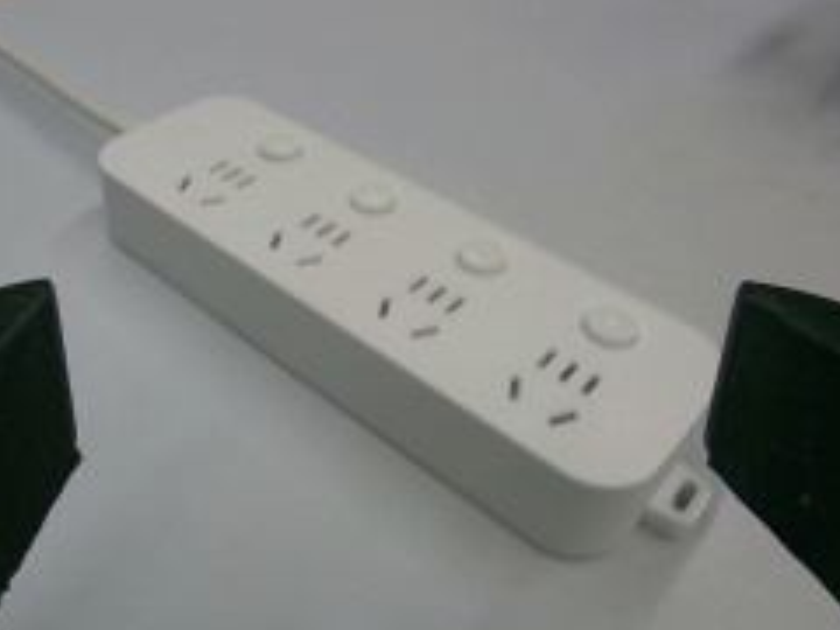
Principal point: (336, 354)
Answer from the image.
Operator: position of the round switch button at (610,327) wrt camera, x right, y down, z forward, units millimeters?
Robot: (74, -7, 204)
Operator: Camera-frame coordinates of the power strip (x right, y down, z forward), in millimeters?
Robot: (44, 3, 195)
